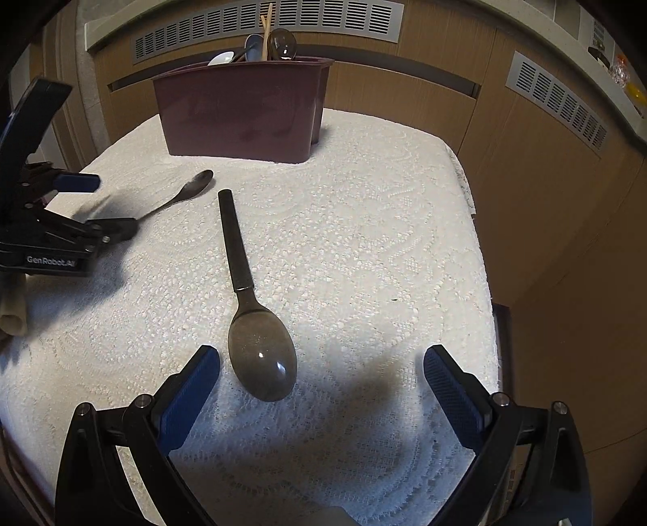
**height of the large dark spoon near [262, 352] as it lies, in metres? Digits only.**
0.019

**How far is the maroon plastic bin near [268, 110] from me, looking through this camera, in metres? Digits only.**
0.184

